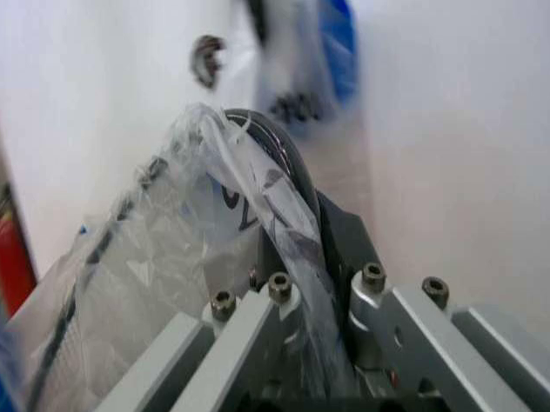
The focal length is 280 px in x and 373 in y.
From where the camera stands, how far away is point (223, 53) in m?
0.45

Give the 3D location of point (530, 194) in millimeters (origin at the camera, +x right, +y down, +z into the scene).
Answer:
(293, -10, 323)

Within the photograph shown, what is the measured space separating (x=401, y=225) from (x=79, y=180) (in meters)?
0.67

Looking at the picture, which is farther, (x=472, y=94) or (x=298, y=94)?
(x=298, y=94)

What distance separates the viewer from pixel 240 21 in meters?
0.38

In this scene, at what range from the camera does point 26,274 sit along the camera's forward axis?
0.79m

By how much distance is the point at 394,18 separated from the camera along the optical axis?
0.35 m

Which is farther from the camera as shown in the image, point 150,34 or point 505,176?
point 150,34

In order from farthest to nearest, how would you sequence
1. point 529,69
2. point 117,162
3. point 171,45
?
1. point 117,162
2. point 171,45
3. point 529,69

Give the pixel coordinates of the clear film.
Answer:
[258,198]

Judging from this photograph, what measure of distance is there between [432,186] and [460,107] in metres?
0.08

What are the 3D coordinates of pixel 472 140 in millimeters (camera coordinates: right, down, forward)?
(236, -59, 336)

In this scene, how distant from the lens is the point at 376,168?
38.3cm

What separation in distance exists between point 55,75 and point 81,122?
0.10 metres

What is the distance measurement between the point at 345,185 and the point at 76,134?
0.59 m

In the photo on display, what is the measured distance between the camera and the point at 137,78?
52.5 cm

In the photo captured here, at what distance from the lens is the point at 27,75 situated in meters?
0.65

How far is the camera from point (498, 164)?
0.33 meters
